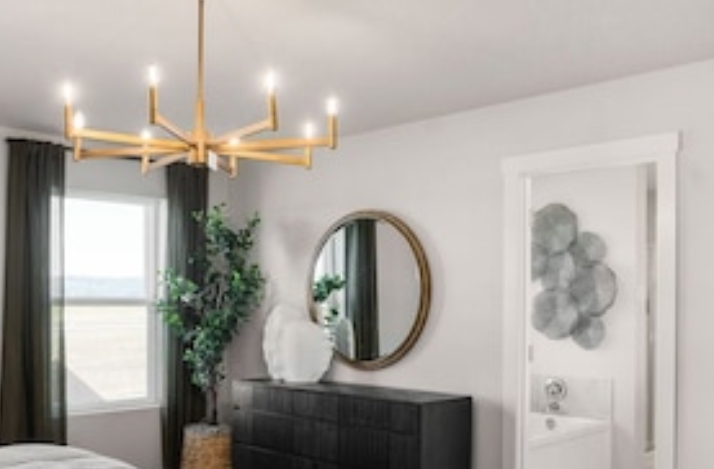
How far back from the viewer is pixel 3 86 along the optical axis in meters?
3.90

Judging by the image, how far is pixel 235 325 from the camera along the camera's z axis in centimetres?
535

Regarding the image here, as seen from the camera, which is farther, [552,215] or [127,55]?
[552,215]

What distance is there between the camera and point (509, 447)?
435cm

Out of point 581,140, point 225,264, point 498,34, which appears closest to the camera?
point 498,34

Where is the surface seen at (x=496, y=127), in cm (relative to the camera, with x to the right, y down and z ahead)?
(75, -57, 454)

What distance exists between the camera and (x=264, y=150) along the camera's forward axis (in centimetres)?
282

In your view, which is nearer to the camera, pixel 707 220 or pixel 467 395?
pixel 707 220

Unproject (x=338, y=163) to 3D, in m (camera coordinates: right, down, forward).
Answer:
(-0.14, -0.46, 5.31)

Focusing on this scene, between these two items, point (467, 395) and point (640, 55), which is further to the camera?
point (467, 395)

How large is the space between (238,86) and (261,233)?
1924mm

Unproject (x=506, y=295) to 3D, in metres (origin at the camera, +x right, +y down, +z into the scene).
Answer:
(0.81, 0.35, 4.41)

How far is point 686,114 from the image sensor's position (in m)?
3.84

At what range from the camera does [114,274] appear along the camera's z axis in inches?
209

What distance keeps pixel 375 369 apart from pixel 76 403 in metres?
2.00

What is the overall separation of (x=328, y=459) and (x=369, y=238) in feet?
4.70

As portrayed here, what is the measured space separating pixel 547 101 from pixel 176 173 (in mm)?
2587

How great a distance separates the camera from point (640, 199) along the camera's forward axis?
625 centimetres

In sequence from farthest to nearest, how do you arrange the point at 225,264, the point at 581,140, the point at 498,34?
the point at 225,264 → the point at 581,140 → the point at 498,34

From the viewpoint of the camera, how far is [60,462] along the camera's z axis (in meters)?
2.73

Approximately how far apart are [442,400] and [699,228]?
153 centimetres

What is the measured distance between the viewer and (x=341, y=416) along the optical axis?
4425 millimetres

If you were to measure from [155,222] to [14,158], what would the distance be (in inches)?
45.6
